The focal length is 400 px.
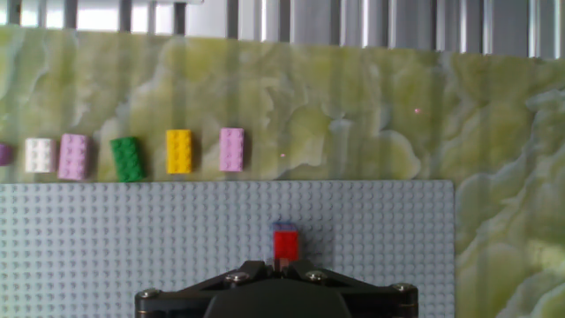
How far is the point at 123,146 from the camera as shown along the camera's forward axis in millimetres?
285

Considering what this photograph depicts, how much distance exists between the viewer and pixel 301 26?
30.7cm

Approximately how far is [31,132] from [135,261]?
0.12 m

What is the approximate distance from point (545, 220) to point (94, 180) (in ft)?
1.14

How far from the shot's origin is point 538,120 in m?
0.32

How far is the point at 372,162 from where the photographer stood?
30.9 centimetres

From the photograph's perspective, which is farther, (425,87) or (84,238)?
(425,87)

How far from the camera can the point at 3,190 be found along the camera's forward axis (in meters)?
0.29

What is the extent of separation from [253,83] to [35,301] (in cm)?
22.3

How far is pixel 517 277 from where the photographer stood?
12.49 inches

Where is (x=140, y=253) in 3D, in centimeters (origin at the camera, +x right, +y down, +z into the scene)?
(-10.6, 7.1, 29.4)

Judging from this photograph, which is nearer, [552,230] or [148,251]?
[148,251]

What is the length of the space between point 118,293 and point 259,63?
19.9 centimetres

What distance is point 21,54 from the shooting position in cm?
28.9

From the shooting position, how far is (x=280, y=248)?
0.26 metres

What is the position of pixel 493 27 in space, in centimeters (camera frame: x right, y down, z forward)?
(16.6, -10.1, 31.8)

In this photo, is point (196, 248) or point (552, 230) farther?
point (552, 230)

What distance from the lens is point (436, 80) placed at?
31.3cm

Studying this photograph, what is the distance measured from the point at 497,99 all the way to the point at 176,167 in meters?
0.25

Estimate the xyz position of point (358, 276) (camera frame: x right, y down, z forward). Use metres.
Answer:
(0.056, 0.092, 0.305)

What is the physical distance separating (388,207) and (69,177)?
9.21 inches
